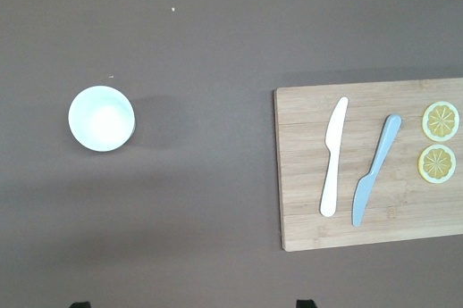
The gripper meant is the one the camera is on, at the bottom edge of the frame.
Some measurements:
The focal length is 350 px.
Q1. Which way to the wooden cutting board at <304, 162> from the tool tip, left or right? Reply in plain English.
A1. To bring the tool in line with the wooden cutting board at <304, 162>, nudge it right.

Q2. Question for the scene: gripper goes 50 centimetres ahead in its facing direction — is the wooden cutting board at <304, 162> still beyond it? Yes or no?
A2. No.

